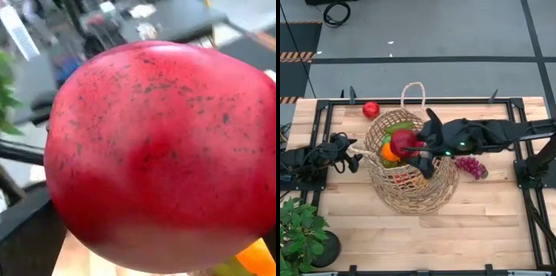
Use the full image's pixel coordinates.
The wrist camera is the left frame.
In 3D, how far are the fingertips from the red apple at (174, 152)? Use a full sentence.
The red apple at (174, 152) lies roughly 4.9 cm from the fingertips.

